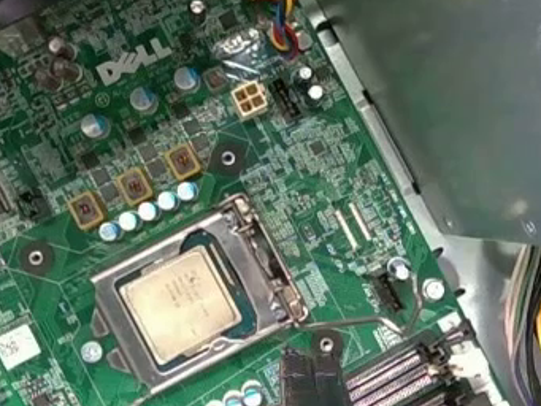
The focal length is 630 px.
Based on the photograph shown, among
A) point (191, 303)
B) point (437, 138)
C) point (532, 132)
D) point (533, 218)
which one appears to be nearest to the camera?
point (532, 132)

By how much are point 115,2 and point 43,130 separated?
0.052 metres

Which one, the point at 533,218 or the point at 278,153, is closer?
the point at 533,218

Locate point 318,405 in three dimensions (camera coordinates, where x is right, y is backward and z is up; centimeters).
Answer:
(1.0, -13.6, -4.3)

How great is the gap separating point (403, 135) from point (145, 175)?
93mm

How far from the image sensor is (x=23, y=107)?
22.1 centimetres

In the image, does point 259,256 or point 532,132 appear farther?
point 259,256

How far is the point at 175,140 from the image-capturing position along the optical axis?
224 millimetres

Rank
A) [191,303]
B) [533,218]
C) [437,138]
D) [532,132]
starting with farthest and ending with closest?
[191,303] > [437,138] > [533,218] > [532,132]

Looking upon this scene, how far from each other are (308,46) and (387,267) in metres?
0.085

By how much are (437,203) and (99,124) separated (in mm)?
122

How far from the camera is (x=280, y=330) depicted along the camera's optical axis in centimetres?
22.1

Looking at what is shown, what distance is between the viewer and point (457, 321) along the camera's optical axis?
0.229 m

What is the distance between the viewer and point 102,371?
22.2cm

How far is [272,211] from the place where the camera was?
226mm

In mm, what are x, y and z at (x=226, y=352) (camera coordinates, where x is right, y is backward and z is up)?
(-15, -219, -52)

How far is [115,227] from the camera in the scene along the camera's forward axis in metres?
0.215

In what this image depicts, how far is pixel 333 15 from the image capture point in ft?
0.752

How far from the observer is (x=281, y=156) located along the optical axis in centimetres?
22.7

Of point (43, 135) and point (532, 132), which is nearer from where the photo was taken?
point (532, 132)

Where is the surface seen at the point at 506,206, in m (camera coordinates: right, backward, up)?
(0.065, -0.170, -0.001)

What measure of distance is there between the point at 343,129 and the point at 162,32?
7.4 cm

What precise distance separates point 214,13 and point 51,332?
0.416 ft
